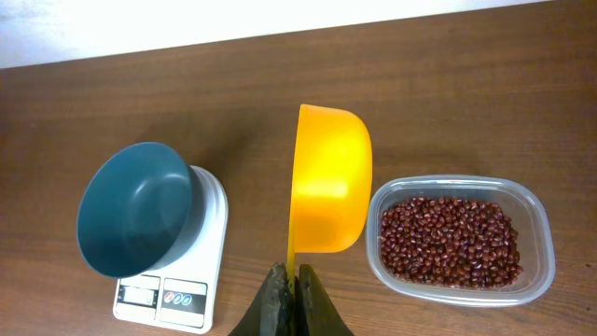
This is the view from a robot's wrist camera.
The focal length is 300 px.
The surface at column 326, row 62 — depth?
Approximately 49.1 cm.

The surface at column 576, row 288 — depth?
Approximately 30.8 cm.

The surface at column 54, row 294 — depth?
Approximately 47.4 cm.

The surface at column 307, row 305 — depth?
Approximately 6.6 cm.

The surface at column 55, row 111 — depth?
Approximately 63.0 cm.

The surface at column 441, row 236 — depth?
Approximately 31.4 cm.

